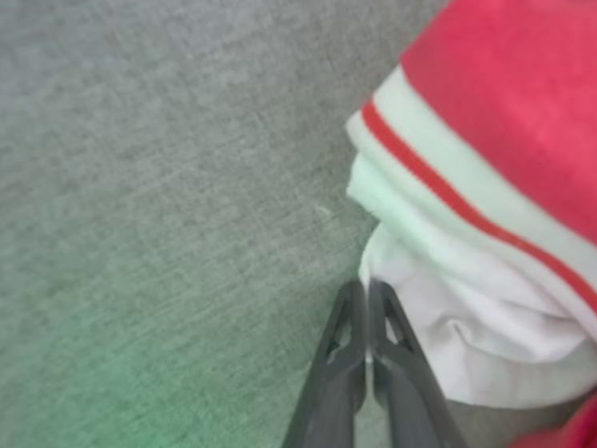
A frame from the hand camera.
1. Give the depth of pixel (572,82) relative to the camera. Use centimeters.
6.0
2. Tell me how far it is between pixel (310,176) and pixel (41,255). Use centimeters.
5.6
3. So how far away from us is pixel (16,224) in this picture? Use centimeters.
8.5
